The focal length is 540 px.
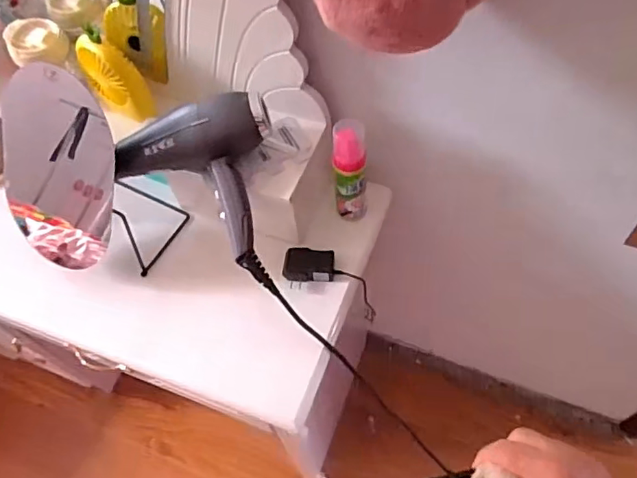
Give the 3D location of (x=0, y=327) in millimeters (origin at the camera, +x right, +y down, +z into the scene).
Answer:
(-574, 157, 1013)

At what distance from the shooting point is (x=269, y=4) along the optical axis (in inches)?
23.32

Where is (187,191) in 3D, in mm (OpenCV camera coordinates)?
(-190, -71, 798)

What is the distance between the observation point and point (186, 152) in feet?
2.147

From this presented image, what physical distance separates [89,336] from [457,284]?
1008 millimetres

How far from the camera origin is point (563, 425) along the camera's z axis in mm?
1136

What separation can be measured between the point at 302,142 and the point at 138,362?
1.373 feet

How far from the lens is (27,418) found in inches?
50.68

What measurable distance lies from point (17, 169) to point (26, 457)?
0.845 m

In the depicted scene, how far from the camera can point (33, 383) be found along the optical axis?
1.311 meters

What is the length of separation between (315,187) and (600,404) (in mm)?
952

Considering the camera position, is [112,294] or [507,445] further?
[112,294]

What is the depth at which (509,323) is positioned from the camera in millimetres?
1445

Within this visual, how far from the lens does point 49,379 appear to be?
4.367ft

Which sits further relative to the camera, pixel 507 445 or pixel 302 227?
pixel 302 227

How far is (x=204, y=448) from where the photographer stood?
123.4 centimetres

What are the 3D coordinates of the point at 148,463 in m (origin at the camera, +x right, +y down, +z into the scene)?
(-0.370, 0.488, 1.228)

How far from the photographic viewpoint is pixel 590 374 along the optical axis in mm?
1282

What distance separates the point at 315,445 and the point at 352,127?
74.3cm

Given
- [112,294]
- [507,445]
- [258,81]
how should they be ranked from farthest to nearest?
[112,294], [258,81], [507,445]

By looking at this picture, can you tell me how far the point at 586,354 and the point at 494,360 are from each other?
0.254 meters

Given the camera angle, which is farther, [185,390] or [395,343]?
[395,343]

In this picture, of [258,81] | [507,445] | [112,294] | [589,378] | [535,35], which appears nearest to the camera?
[507,445]
